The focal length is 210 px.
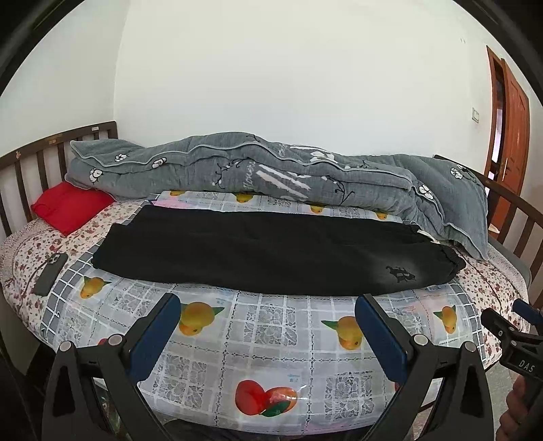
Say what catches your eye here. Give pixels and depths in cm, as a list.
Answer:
- black pants [272, 254]: 41.0 cm
- bed [278, 342]: 27.7 cm

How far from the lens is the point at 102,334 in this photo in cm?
24.1

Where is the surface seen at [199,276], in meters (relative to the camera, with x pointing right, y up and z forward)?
(-0.127, -0.075, 0.365)

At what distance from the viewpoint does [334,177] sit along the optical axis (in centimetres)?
64.7

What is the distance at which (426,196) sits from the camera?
0.622 metres

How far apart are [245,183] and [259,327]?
1.607 feet

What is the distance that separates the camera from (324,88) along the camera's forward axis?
2.439 ft

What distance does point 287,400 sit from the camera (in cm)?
21.2

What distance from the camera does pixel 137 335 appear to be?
6.7 centimetres

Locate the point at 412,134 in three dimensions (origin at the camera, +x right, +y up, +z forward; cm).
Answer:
(72.8, 51.0, 78.5)

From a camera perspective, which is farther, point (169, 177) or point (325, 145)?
point (325, 145)

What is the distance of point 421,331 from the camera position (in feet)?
0.915

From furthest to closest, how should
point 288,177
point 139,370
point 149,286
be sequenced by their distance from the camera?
point 288,177 > point 149,286 > point 139,370

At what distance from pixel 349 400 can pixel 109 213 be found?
83.4 cm

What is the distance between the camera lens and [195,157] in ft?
2.295

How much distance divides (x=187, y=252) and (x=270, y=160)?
42.3cm

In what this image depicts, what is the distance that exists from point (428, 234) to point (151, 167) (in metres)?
0.993

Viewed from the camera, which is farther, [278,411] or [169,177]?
[169,177]
